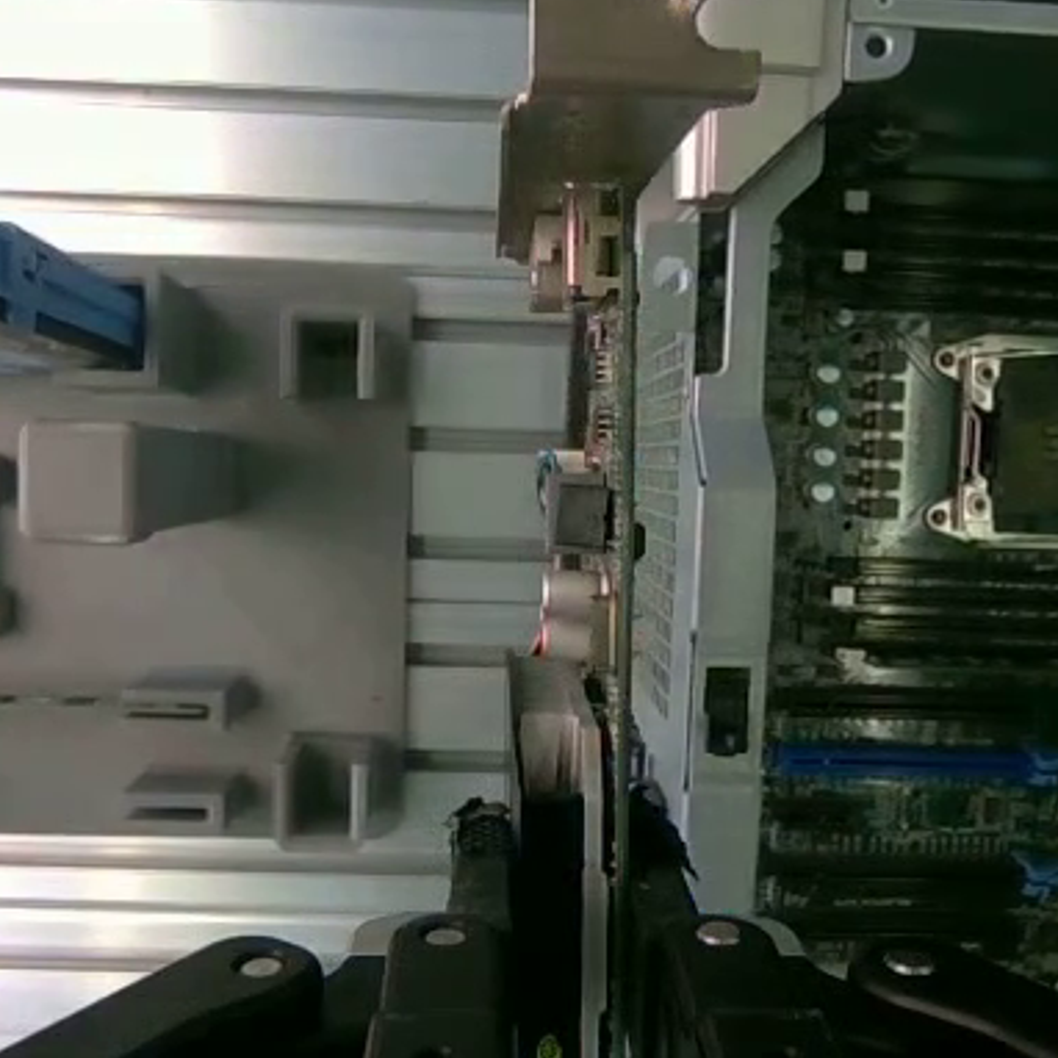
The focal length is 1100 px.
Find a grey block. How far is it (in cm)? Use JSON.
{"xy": [103, 483], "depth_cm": 25.1}
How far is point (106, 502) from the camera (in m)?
0.25
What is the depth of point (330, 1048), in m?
0.10
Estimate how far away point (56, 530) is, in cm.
25.1
